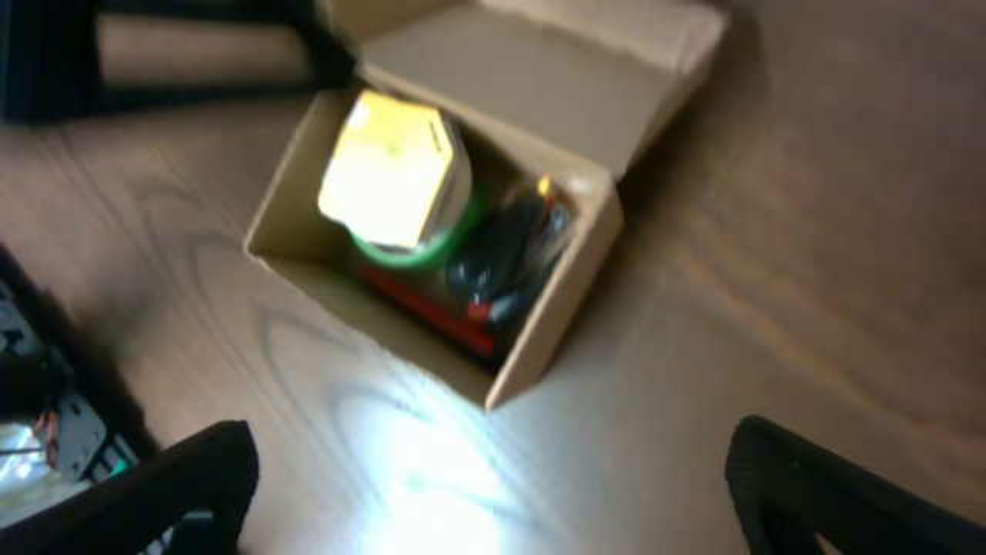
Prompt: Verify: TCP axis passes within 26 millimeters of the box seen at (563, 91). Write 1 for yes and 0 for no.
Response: 0

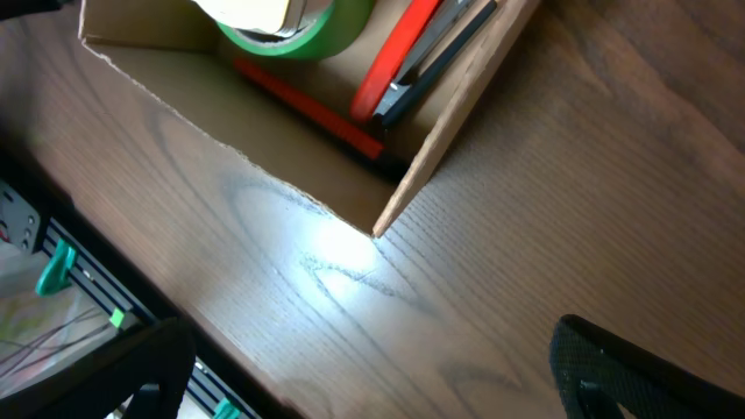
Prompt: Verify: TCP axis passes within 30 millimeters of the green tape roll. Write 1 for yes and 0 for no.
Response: 0

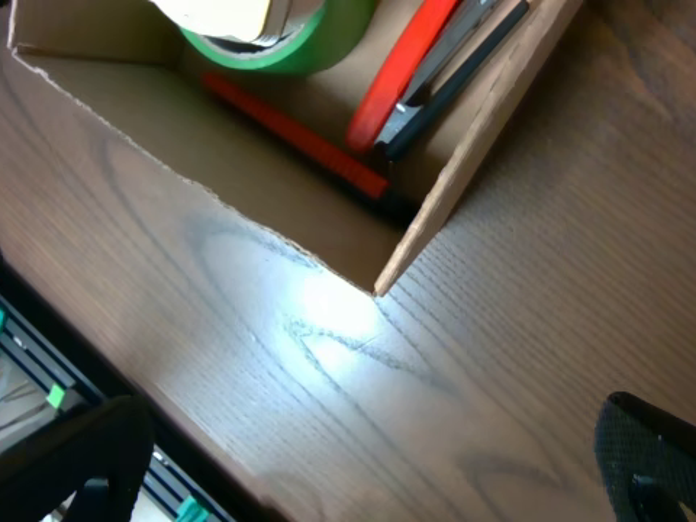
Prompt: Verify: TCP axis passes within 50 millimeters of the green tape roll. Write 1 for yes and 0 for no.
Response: 0

